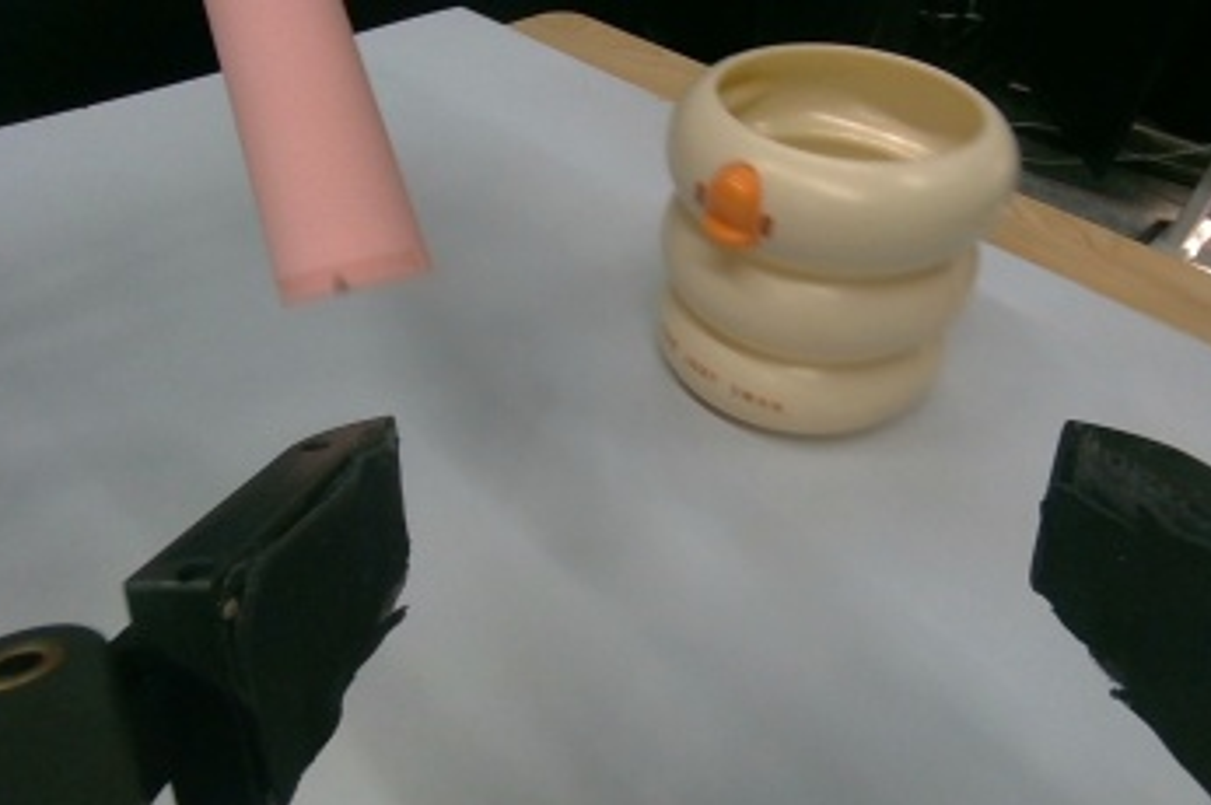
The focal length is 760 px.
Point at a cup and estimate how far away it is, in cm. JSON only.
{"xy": [838, 239], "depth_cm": 19.9}
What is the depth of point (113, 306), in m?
0.297
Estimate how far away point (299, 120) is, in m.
0.141
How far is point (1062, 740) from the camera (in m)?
0.192
